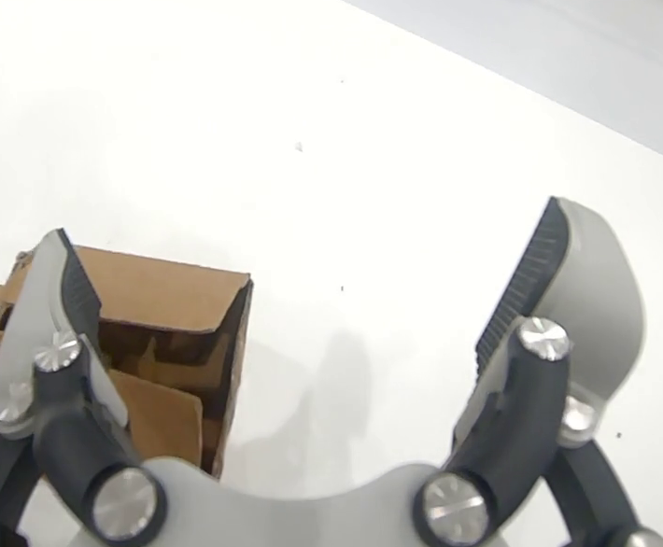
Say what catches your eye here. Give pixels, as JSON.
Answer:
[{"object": "open carton", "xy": [179, 341]}]

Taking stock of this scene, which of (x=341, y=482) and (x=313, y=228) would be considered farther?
(x=313, y=228)

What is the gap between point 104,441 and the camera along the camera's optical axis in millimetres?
70

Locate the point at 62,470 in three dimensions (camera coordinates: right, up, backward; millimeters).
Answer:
(-40, -30, -67)

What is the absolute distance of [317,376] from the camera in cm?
24.5

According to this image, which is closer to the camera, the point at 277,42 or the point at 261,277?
the point at 261,277

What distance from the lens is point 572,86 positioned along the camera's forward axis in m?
1.58

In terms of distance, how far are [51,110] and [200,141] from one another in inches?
4.09

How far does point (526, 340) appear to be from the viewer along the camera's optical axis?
83mm

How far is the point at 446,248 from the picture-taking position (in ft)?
0.98

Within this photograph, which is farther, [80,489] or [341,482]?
[341,482]

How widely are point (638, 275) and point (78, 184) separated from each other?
1.235 feet

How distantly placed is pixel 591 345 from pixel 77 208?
0.26 meters

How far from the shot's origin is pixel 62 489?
0.07m

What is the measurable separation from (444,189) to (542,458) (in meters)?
0.27

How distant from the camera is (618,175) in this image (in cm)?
37.1

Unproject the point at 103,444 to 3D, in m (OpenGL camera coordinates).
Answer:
(-0.035, -0.027, -0.070)

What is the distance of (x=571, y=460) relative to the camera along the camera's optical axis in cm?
8.7
